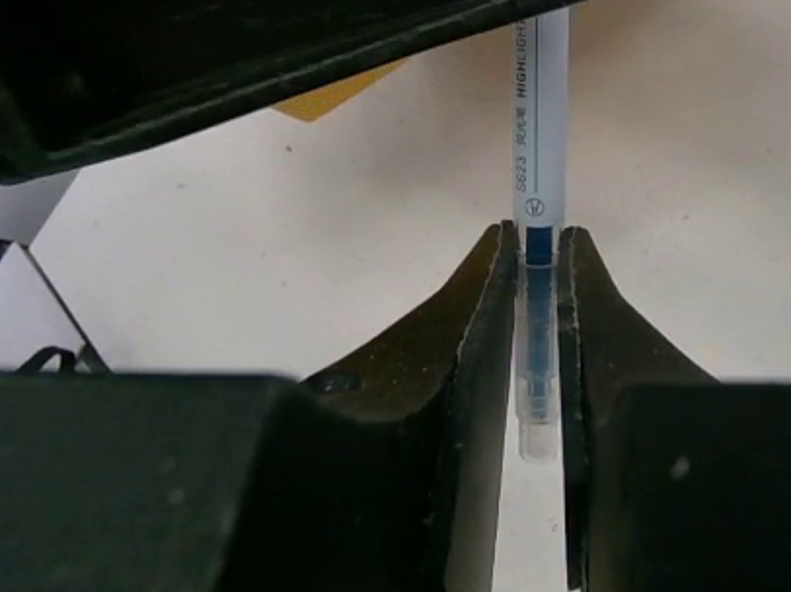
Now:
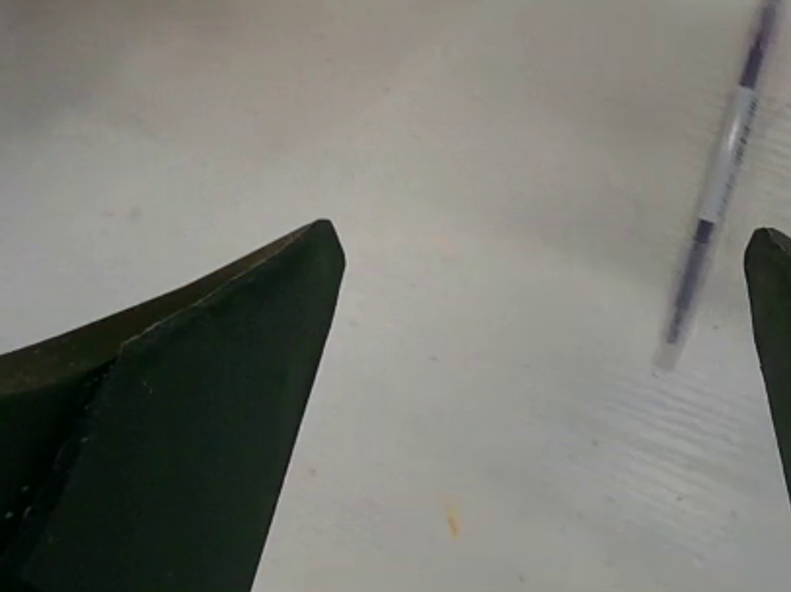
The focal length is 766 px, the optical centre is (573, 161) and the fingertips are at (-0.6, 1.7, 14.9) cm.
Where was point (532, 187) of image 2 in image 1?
out of view
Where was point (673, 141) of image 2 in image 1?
out of view
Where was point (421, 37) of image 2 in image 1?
[723, 180]
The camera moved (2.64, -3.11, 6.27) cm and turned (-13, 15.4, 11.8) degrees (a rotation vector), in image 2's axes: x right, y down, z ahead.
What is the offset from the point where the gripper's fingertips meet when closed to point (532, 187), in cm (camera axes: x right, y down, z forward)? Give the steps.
Same point in image 1: out of view, so can't triangulate
Depth: about 29.3 cm
Right of the camera = (x - centre x) * depth / focal length = (532 - 573) * 29.3 / 766 = -1.6 cm
Down from the camera = (y - centre y) * depth / focal length = (187 - 161) * 29.3 / 766 = 1.0 cm
From the fingertips = (right, down, depth) - fingertips = (-1.6, 1.0, 29.3) - (-0.6, 1.7, 14.9) = (-1.0, -0.7, 14.4) cm
If I closed now, would that point be between the fingertips? no
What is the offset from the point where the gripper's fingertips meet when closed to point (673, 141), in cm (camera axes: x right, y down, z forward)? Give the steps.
Same point in image 1: out of view, so can't triangulate
Depth: about 27.9 cm
Right of the camera = (x - centre x) * depth / focal length = (673 - 573) * 27.9 / 766 = 3.6 cm
Down from the camera = (y - centre y) * depth / focal length = (141 - 161) * 27.9 / 766 = -0.7 cm
From the fingertips = (right, down, depth) - fingertips = (3.6, -0.7, 27.9) - (-0.6, 1.7, 14.9) = (4.2, -2.4, 13.0) cm
If I closed now, would that point be between the fingertips? no
